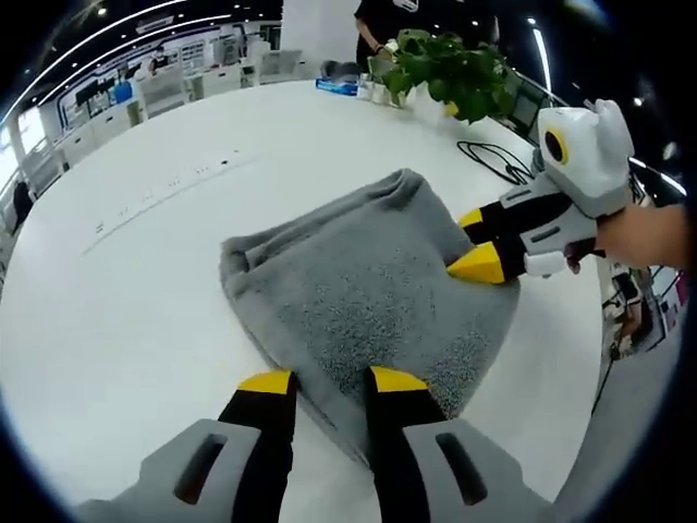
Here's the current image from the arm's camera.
Q1. If you measured straight from the spot at pixel 471,246 to the spot at pixel 247,361 with a ruler, what would you get (millimeters)? Return JSON.
A1. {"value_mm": 190}

Q2. What's the distance from my viewpoint to the spot at pixel 492,328 (millimeters)? Return JSON.
A2. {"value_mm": 131}

Q3. Estimate depth: the spot at pixel 204,303. Use millimeters. Return JSON.
A3. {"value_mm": 149}

